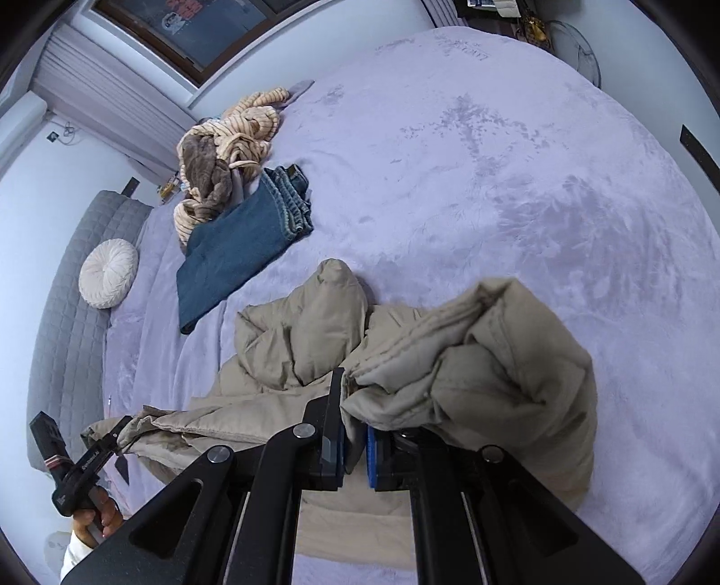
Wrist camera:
depth of the point at (563, 274) (millimetres) = 253
estimated depth of the point at (376, 452) (millimetres) = 74
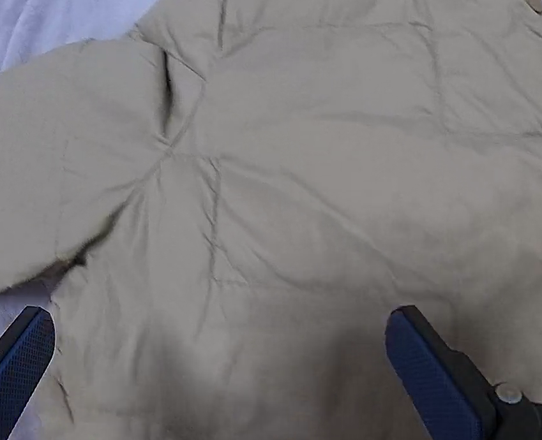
depth of the point at (290, 141) (millimetres) = 186
estimated depth of the point at (152, 124) (millimetres) = 205
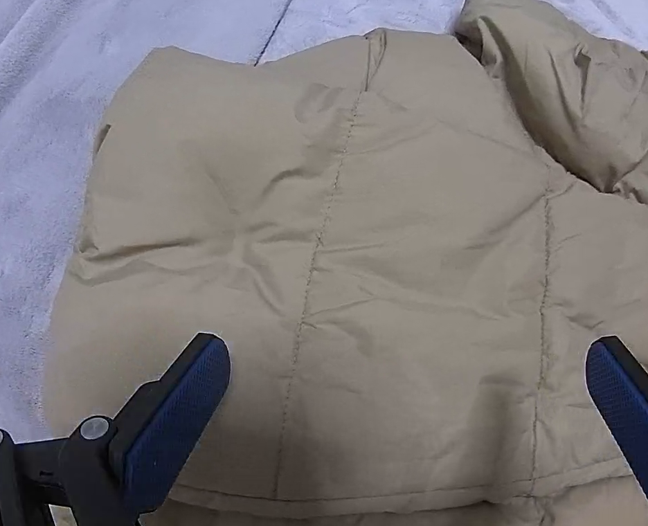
depth of the point at (338, 203) (millimetres) = 173
estimated depth of the point at (502, 32) (millimetres) = 204
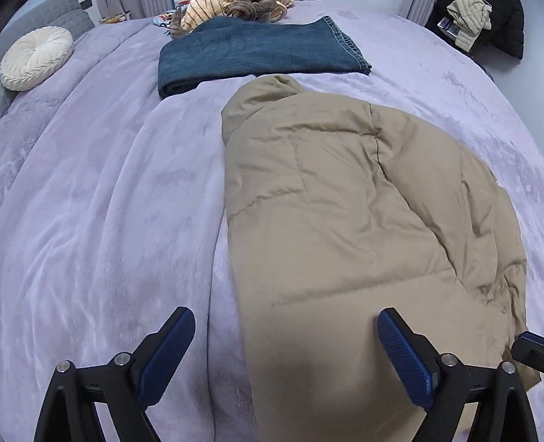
depth of the point at (261, 388) (millimetres) = 126
estimated depth of the point at (250, 135) (millimetres) = 198
